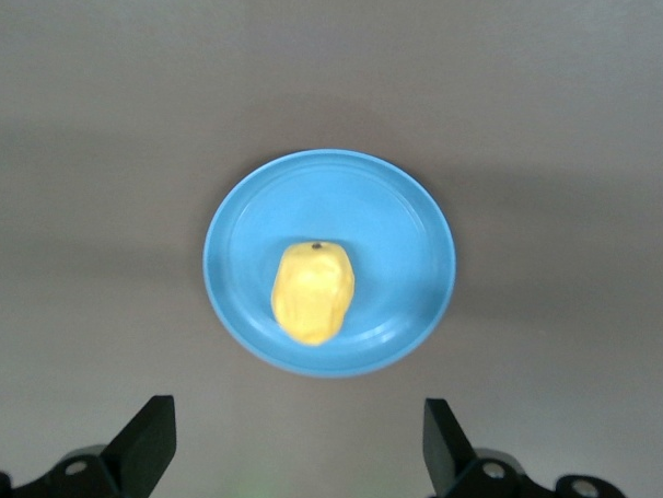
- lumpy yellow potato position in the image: (313,292)
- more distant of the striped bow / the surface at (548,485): No striped bow in view.
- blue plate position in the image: (404,241)
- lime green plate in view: No.
